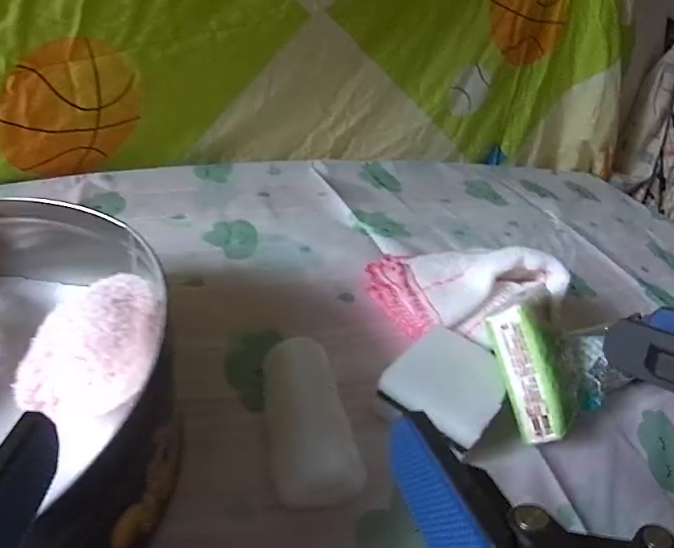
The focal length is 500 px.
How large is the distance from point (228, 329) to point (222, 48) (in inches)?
11.43

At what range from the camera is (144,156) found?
46.3 centimetres

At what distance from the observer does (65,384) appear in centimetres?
16.5

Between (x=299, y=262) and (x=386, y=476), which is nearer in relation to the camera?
(x=386, y=476)

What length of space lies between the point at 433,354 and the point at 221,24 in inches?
13.89

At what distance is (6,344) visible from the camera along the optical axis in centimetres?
21.6

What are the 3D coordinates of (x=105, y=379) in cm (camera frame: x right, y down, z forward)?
(-8.5, 4.0, 16.5)

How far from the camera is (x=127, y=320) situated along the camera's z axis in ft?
0.583

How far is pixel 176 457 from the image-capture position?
0.603 feet

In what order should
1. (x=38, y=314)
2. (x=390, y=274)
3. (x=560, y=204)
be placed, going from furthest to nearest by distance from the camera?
(x=560, y=204), (x=390, y=274), (x=38, y=314)

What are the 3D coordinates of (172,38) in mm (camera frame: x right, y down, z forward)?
(-140, -218, 395)

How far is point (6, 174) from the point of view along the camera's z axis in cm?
39.9

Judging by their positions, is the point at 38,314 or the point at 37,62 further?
the point at 37,62

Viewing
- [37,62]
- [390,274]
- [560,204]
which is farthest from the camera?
[560,204]

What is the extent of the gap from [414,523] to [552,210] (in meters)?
0.430

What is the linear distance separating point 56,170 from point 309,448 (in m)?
0.400

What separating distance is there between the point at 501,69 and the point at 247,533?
22.95 inches

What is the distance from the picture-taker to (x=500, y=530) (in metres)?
0.075

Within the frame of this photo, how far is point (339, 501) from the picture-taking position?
188 millimetres

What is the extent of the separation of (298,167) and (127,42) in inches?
8.65

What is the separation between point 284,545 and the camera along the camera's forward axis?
16.8 centimetres

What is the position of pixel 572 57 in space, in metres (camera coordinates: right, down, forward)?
(0.345, -0.294, 0.583)

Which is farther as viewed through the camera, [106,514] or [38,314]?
[38,314]
